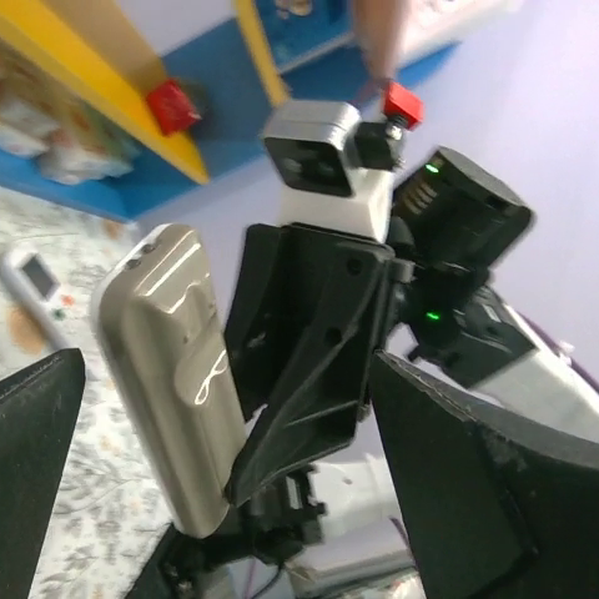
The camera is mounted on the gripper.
> Determine whether the remote control @ [31, 281] is within 52 centimetres of the end-effector fingertips.
Yep
